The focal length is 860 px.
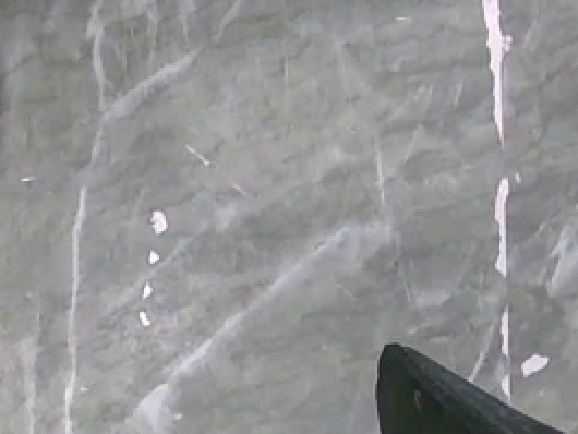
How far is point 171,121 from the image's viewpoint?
0.779 feet

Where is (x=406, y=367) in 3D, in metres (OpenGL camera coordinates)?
(0.019, -0.024, -0.141)

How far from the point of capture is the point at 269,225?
0.252 meters

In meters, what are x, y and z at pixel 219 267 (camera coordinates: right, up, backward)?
(-0.021, -0.015, -0.253)

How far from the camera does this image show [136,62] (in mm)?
231

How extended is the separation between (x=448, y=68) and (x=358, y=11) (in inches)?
1.20

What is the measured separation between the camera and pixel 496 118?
10.05 inches

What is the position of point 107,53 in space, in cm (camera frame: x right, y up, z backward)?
(-4.9, 4.4, -22.9)

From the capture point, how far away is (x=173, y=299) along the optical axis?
0.832ft

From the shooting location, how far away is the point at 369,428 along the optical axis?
0.279m

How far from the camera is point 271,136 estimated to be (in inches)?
9.61

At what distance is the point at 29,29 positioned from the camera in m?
0.223

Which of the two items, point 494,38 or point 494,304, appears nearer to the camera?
point 494,38

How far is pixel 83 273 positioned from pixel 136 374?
0.121 feet

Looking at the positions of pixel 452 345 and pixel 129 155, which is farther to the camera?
pixel 452 345

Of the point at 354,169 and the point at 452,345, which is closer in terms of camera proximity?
the point at 354,169

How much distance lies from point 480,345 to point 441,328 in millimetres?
15

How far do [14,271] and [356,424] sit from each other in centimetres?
11.9

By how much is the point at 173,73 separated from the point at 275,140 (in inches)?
1.37

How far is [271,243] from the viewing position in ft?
0.833

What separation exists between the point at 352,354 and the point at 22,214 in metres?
0.110
